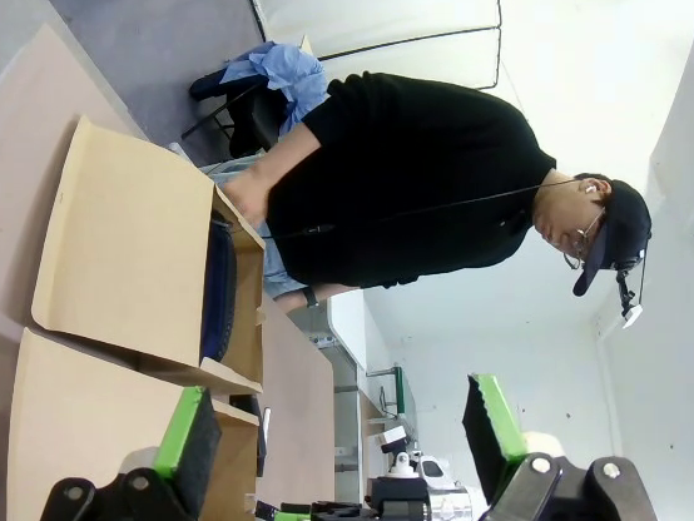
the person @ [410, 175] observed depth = 83 centimetres.
